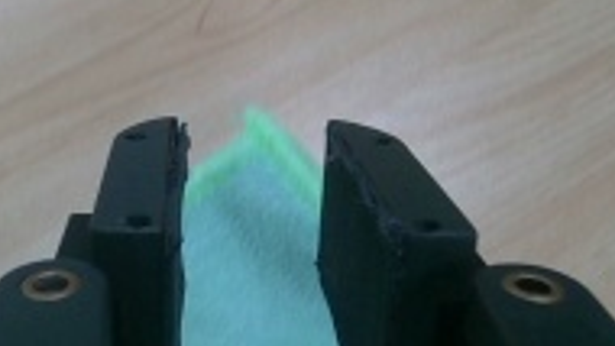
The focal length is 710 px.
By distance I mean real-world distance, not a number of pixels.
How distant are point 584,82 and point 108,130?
0.146m

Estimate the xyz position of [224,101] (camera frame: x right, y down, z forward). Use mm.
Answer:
(-23, -20, 194)

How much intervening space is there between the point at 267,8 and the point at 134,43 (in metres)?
0.043

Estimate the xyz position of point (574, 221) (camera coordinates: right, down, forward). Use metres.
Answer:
(0.071, 0.013, 0.202)

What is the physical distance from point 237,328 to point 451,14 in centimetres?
12.6

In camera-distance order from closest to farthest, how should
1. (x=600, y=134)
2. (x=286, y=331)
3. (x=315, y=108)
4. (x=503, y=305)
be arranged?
(x=503, y=305) < (x=286, y=331) < (x=315, y=108) < (x=600, y=134)

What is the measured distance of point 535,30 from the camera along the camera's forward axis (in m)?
0.236

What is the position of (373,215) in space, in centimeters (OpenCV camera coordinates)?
(0.7, 0.5, 8.3)

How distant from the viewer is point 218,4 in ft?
0.690

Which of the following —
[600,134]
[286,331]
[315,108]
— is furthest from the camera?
[600,134]

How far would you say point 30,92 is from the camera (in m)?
0.180

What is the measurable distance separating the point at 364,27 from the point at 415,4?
21mm

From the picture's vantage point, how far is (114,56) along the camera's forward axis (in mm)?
192

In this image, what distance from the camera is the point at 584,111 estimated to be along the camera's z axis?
0.224m

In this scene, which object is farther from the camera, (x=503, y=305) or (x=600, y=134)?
(x=600, y=134)

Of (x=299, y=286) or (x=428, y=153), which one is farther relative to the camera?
(x=428, y=153)

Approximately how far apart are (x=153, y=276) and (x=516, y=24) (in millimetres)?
190

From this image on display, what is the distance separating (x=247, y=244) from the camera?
0.174 meters

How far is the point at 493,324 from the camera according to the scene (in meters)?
0.072

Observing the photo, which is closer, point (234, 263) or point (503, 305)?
point (503, 305)

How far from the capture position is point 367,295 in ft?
0.284

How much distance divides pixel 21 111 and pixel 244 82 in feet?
0.202

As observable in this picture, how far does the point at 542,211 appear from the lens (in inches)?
7.93
